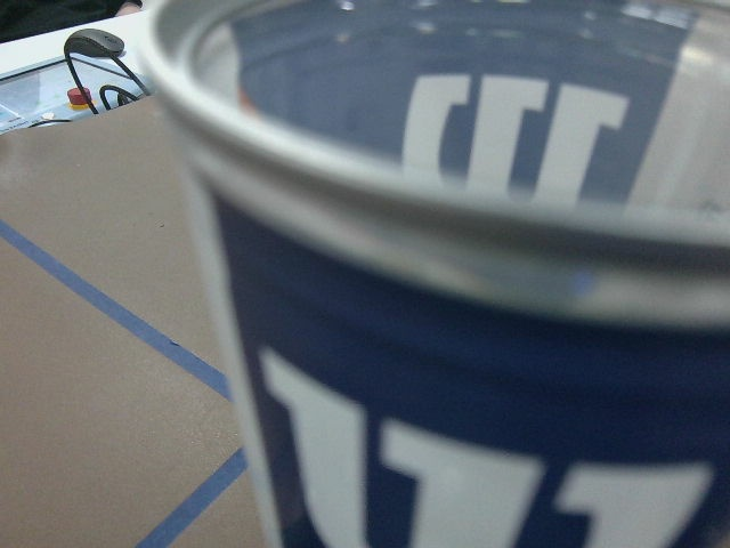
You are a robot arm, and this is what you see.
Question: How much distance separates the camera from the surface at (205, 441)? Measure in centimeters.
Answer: 25.3 centimetres from the camera.

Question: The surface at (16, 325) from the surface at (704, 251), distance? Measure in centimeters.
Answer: Estimated: 33.9 centimetres.

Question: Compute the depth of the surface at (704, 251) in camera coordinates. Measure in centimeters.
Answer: Maybe 10.7 centimetres.

